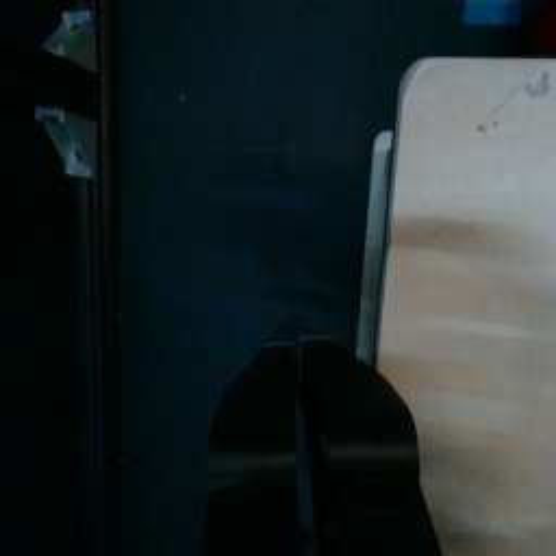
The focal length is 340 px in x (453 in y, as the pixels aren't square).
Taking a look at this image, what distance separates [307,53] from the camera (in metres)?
0.208

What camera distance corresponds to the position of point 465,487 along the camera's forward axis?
0.114 meters

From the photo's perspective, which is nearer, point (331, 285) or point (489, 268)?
point (489, 268)

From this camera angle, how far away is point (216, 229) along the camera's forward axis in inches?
9.00

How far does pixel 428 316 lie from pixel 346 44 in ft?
0.491

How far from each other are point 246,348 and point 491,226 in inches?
6.51

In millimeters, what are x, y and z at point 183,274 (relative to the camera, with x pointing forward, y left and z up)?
(236, 67, 4)

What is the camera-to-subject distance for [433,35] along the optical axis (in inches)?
7.70

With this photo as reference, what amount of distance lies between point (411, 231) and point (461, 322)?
0.090ft

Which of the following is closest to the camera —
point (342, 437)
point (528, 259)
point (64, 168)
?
point (342, 437)

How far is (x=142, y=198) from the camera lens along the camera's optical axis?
9.24 inches

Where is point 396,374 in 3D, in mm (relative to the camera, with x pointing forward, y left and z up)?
(114, -39, -23)

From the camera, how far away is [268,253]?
22.5 cm

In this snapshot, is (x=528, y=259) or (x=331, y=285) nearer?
(x=528, y=259)

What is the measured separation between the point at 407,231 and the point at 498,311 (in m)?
0.034

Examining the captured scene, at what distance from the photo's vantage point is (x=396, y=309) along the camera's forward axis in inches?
4.38

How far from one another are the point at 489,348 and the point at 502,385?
0.034 feet

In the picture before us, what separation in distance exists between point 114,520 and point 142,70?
0.250m

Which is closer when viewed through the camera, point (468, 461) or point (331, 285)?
point (468, 461)

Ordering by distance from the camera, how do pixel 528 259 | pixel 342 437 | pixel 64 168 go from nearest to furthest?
pixel 342 437, pixel 528 259, pixel 64 168

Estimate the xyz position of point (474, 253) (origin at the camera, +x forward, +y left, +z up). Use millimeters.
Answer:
(105, -61, 7)

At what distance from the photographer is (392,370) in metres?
0.114

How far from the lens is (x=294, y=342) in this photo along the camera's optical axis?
5.09 inches
